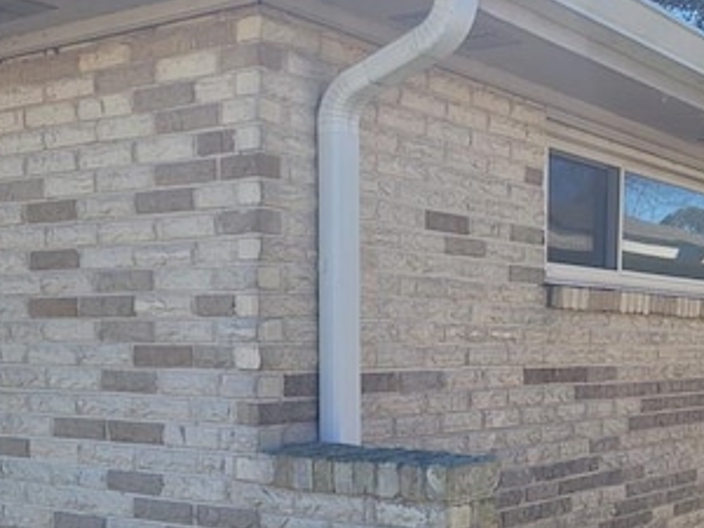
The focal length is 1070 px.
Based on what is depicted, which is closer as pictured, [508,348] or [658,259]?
[508,348]

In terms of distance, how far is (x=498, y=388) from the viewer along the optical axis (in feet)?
13.7

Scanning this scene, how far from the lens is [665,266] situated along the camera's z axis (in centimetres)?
546

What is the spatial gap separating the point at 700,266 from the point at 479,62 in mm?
2409

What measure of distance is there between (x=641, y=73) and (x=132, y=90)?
1903 millimetres

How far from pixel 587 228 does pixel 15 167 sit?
2487 mm

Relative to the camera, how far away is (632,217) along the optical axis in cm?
520

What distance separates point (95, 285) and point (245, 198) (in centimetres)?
73

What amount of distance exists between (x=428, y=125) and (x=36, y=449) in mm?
1790

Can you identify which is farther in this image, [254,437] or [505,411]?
[505,411]

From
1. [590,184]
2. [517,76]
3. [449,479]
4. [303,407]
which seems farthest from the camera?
[590,184]

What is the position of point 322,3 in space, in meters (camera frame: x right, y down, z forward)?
(-0.08, -0.78, 3.34)

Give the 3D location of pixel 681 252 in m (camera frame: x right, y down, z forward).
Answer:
(1.76, -0.07, 5.62)

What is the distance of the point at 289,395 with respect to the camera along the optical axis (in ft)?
10.5

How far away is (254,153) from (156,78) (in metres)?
0.50

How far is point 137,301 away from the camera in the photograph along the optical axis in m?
3.48

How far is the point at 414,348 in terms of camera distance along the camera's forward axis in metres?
3.80

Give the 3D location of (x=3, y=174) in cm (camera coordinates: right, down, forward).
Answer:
(-121, -30, 394)

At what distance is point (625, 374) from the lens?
16.2 ft

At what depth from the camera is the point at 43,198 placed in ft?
12.5

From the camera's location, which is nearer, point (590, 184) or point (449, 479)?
point (449, 479)

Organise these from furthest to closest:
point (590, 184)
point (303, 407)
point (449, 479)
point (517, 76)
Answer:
point (590, 184) → point (517, 76) → point (303, 407) → point (449, 479)

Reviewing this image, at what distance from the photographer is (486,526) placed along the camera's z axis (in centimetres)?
281
